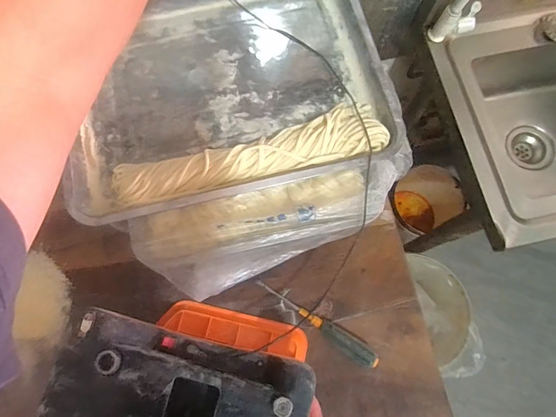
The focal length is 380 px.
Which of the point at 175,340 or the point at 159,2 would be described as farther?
the point at 159,2

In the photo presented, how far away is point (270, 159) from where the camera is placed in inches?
19.24

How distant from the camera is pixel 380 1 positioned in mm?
729

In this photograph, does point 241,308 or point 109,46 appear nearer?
point 109,46

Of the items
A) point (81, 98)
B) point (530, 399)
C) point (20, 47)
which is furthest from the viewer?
point (530, 399)

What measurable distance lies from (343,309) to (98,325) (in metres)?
0.318

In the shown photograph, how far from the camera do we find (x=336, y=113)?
52.3 centimetres

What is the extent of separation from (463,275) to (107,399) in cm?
136.7

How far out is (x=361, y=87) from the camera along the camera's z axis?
1.788 ft

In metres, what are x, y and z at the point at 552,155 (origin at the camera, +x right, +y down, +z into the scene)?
(0.657, -0.127, 0.919)

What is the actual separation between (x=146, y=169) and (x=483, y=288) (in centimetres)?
135.0

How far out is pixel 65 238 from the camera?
0.567 metres

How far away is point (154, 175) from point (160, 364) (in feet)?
0.744

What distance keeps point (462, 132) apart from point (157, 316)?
62.2cm

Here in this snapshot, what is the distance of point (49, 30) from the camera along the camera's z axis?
17.9 cm

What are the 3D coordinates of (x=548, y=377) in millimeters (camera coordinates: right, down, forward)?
(898, 560, 1276)

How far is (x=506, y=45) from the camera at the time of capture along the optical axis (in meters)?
0.785

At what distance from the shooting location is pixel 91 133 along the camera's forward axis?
52.3cm

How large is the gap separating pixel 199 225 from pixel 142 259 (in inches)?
3.31

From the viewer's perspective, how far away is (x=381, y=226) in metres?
0.567

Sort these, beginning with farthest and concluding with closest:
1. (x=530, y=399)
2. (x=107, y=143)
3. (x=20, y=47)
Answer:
(x=530, y=399)
(x=107, y=143)
(x=20, y=47)

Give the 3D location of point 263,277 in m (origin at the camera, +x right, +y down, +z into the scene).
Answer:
(-0.021, 0.100, 0.555)

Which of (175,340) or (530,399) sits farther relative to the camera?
(530,399)
